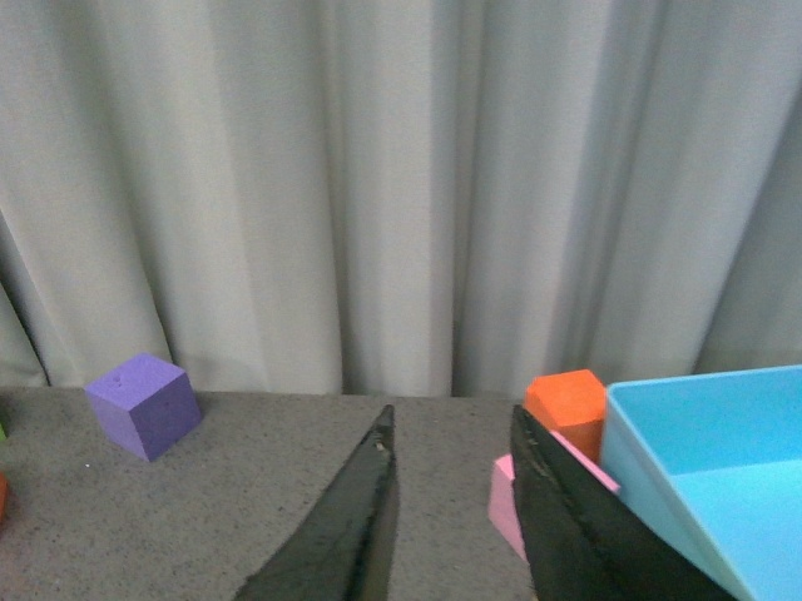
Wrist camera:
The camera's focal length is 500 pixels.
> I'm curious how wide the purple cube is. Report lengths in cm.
8.5 cm.
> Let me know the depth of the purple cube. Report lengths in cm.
40.8 cm.
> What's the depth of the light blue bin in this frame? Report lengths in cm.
38.1 cm.
